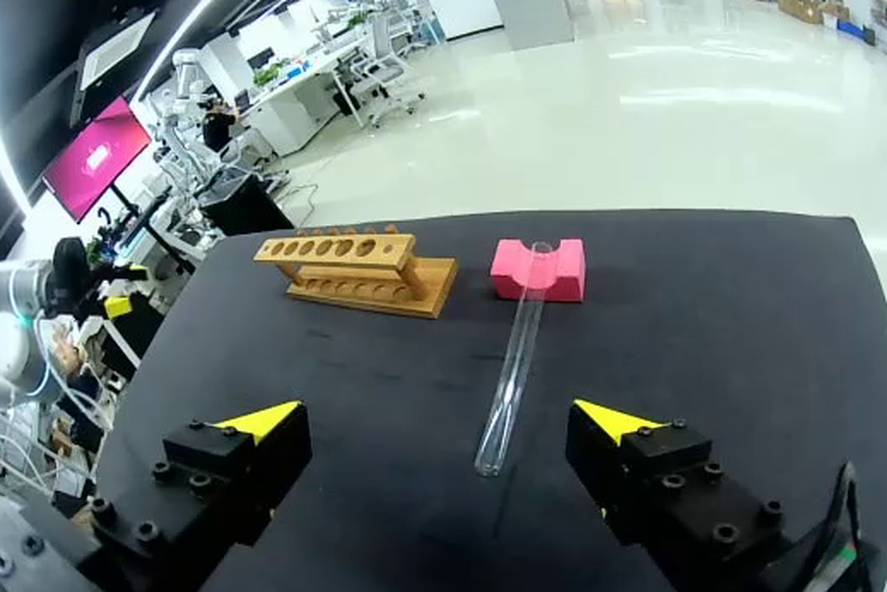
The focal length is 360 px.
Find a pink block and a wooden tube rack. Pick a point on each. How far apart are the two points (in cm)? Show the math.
Pink block: pixel (559, 276), depth ≈ 29.0 cm
Wooden tube rack: pixel (392, 288), depth ≈ 39.1 cm
Gap across the image ≈ 15.4 cm
Depth gap = 39.1 − 29.0 = 10.1 cm
Straight-line distance = √(gap across the image² + depth gap²) = √(15.4² + 10.1²) = 18.4 cm
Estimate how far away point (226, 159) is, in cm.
306.1
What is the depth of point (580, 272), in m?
0.287
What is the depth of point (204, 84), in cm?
207.3
